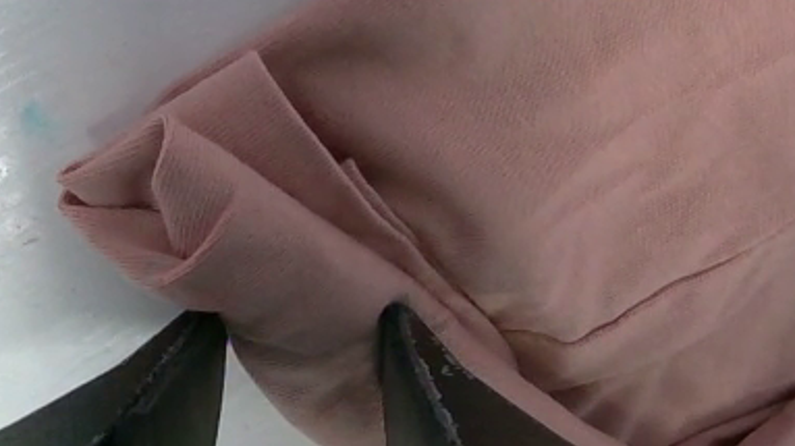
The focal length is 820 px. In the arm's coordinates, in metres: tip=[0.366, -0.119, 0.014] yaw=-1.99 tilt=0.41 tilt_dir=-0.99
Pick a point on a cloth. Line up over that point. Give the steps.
Cloth: pixel (652, 119)
Where the gripper would land: (301, 319)
Offset right in the image ≈ 0.066 m
Offset up in the image ≈ 0.033 m
Image right, in the arm's axes = (cos(yaw), sin(yaw)) = (cos(-1.99), sin(-1.99)) = (-0.407, -0.913)
Image up, in the arm's axes = (-sin(yaw), cos(yaw)) = (0.913, -0.407)
Move = offset right * image right + offset up * image up = 0.066 * (-0.407, -0.913) + 0.033 * (0.913, -0.407) = (0.003, -0.074) m
Goal = tip + move = (0.366, -0.119) + (0.003, -0.074) = (0.369, -0.193) m
Length of the move = sqrt(0.003^2 + (-0.074)^2) = 0.074 m
Lined up to begin with (within 0.02 m)? 0.074 >= 0.02, so no
